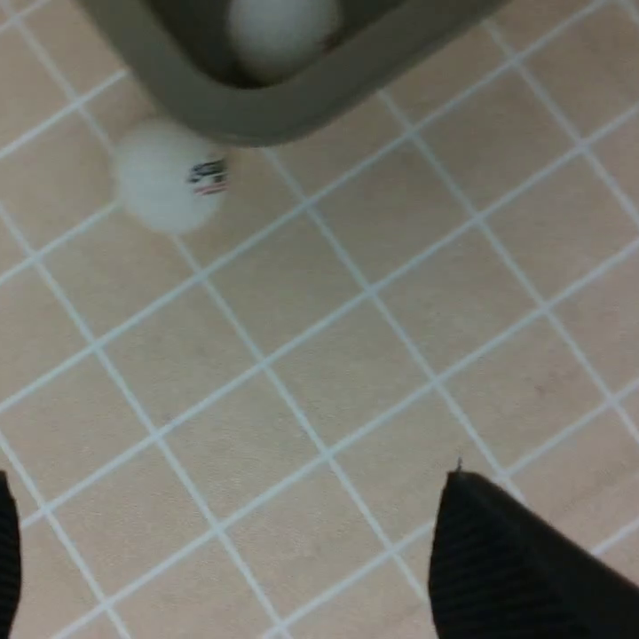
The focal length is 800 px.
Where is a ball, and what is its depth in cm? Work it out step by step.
Pixel: (169, 165)
Edges: (114, 150), (219, 206)
Size in the image = √((219 - 114)² + (206 - 150)²) = 119 px
Real size ≈ 3.9 cm
Distance = focal length × real size / size in the image = 800 × 3.9 / 119 = 26.2 cm
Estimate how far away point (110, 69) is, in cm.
29.8
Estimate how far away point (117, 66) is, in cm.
29.8
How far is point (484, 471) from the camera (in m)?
0.283
